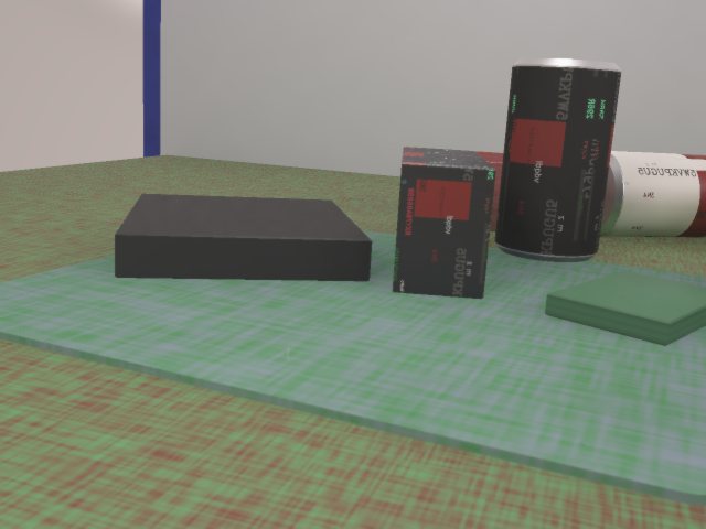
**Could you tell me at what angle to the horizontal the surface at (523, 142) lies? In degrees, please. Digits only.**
90

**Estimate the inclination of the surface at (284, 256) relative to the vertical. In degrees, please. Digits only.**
0

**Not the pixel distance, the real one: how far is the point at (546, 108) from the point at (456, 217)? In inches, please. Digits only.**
5.1

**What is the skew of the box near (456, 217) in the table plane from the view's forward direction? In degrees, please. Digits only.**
3

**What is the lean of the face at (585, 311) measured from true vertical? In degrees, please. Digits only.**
0

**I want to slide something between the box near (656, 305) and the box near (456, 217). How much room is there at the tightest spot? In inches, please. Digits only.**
1.3

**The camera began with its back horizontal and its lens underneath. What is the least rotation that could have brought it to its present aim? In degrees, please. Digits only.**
77

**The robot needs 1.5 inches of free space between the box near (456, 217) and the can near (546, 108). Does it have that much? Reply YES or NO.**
NO

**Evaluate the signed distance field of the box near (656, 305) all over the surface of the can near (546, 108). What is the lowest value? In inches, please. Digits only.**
2.4

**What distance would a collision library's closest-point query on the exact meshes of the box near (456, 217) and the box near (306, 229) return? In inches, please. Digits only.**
0.5

